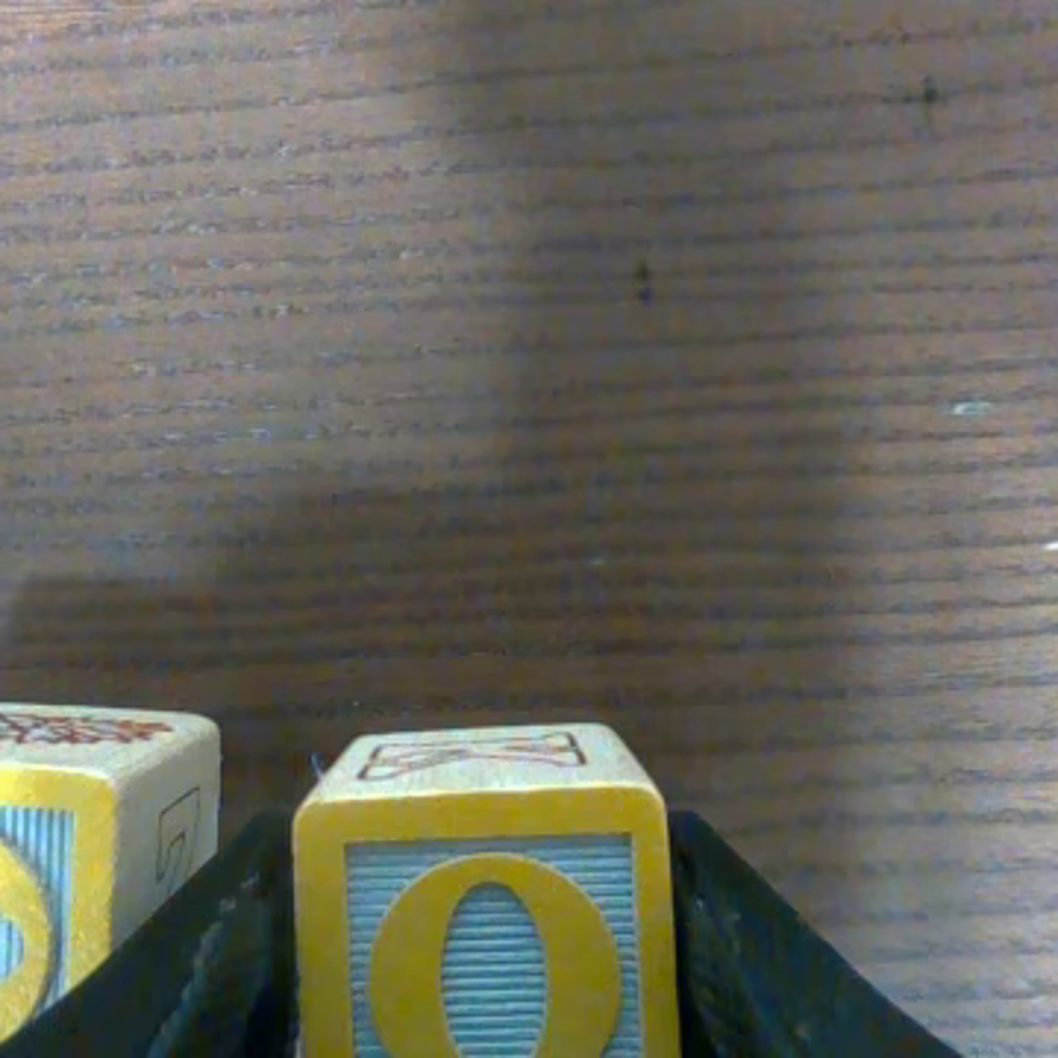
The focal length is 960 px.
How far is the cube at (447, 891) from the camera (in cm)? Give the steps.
True span ≈ 2.9 cm
Edges: (298, 893), (668, 889)
Span in the image = √((668 − 298)² + (893 − 889)²) = 370 px
Distance from the camera = focal length × true span ÷ span in the image = 960 × 2.9 ÷ 370 = 7.5 cm
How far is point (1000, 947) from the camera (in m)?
0.102
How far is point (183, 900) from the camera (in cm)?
7.5
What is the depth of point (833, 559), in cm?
10.5
